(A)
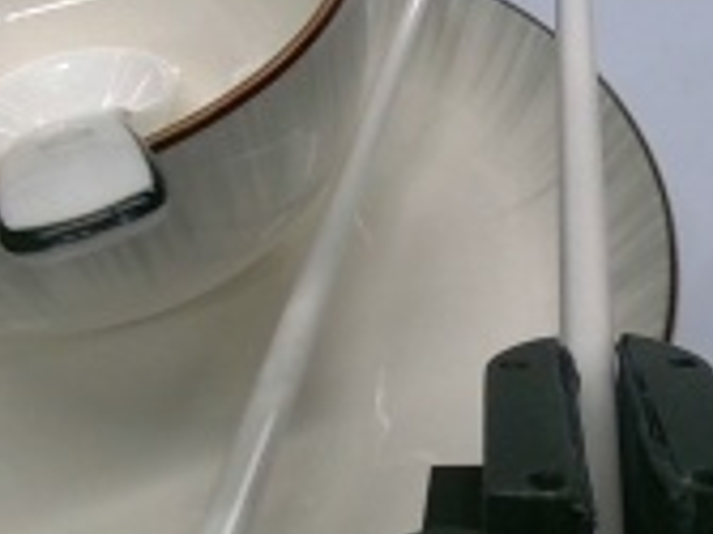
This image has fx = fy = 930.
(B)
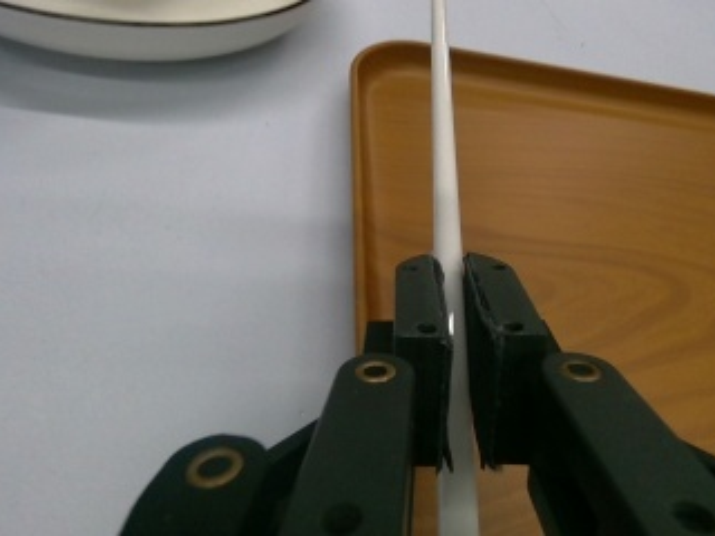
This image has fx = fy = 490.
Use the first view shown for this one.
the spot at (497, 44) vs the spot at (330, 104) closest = The spot at (330, 104).
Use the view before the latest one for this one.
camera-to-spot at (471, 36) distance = 0.213 m.
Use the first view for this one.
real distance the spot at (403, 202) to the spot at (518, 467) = 0.132 m.
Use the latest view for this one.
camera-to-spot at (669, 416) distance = 0.132 m.
